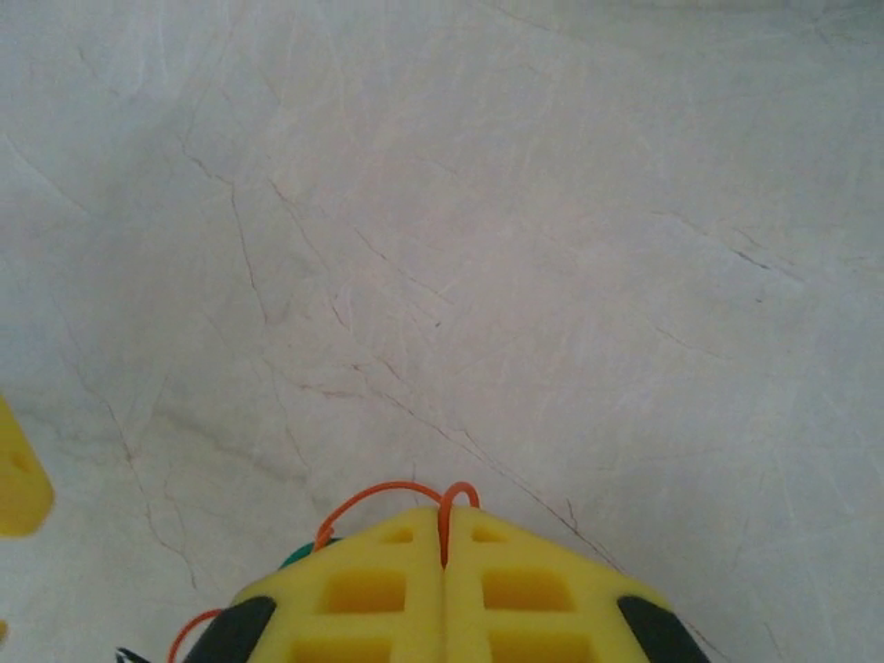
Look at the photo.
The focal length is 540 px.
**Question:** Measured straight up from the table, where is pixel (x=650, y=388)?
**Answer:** 0.0 centimeters

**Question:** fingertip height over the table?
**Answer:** 4.9 centimeters

